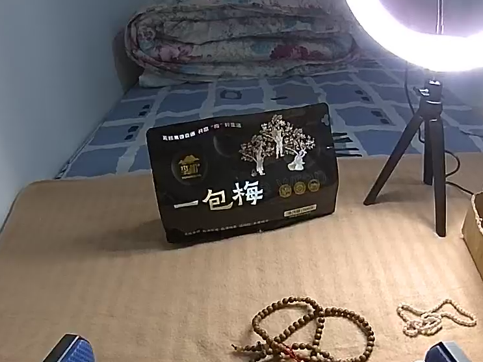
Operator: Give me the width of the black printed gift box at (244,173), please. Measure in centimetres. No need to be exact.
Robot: 15 centimetres
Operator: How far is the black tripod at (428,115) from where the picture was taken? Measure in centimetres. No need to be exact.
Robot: 47 centimetres
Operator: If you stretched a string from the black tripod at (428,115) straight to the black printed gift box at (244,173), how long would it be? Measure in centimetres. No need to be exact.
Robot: 25 centimetres
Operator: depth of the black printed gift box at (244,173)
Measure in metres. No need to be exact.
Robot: 0.49 metres
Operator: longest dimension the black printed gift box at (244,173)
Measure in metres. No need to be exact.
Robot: 0.23 metres
